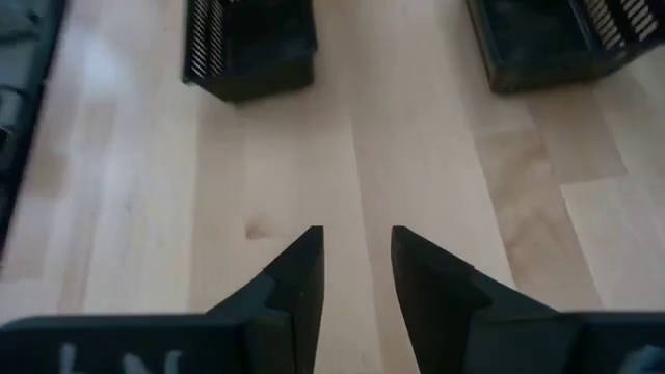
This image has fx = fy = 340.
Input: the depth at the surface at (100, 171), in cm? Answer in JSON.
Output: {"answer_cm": 31.1}
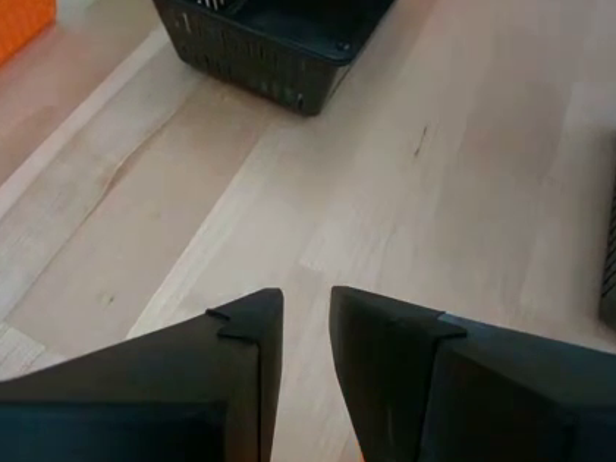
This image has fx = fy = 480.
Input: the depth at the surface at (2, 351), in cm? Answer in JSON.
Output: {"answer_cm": 17.8}
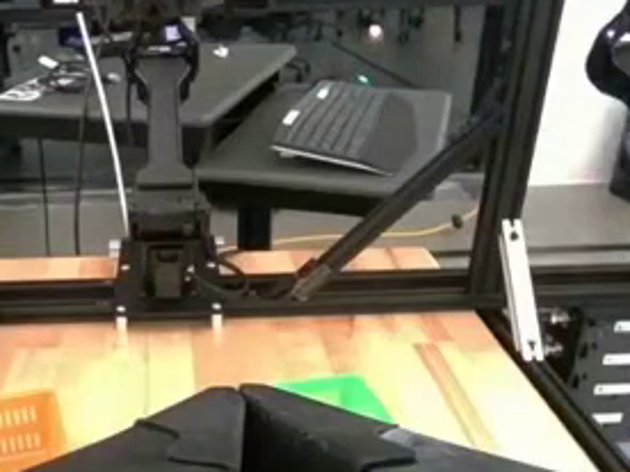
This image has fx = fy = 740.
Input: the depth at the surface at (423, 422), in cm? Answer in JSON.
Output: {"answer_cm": 71.3}
